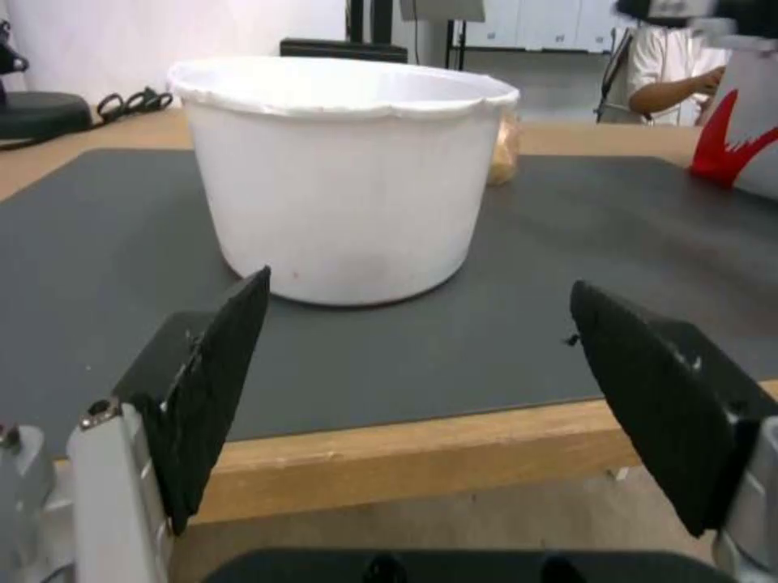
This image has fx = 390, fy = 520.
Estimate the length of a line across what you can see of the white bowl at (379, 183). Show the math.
Actual span: about 17.3 cm
Opposite edges: (202, 175), (482, 189)
Apparent span = sqrt((482 - 202)^2 + (189 - 175)^2) = 280 px
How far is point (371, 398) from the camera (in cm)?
19.0
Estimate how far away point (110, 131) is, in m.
0.546
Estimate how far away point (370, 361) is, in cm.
21.0
